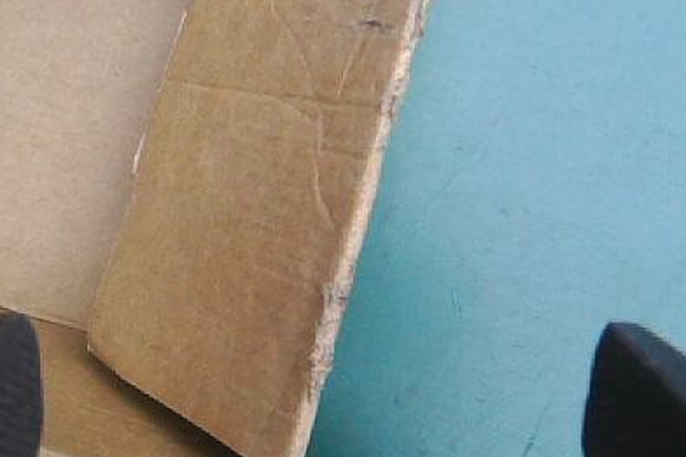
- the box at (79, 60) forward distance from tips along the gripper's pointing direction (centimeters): 20
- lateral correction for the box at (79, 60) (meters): left 0.08
